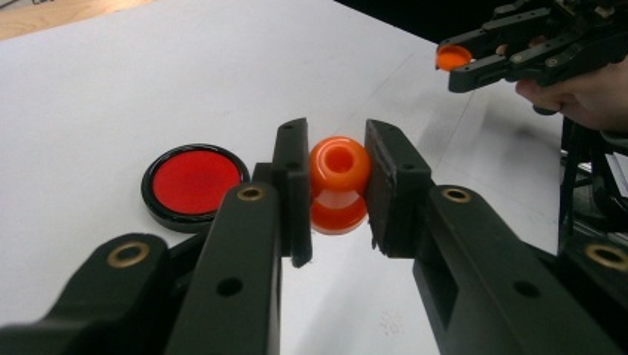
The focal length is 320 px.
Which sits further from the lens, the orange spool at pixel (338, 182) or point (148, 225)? Point (148, 225).
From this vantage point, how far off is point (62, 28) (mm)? ~318 mm.
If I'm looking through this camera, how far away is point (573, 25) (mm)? ~235 mm.
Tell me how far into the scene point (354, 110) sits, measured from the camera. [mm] ~320 mm.
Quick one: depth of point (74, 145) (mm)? ~227 mm.
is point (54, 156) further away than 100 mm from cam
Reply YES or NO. YES.
